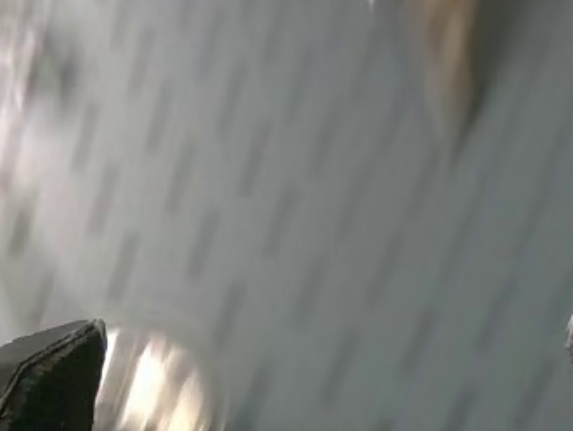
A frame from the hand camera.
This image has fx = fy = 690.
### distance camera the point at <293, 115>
Approximately 26 cm

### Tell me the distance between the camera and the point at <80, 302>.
Approximately 23 cm

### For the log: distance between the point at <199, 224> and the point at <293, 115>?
Approximately 6 cm

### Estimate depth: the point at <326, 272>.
Approximately 23 cm

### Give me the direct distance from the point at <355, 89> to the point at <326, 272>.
Approximately 8 cm

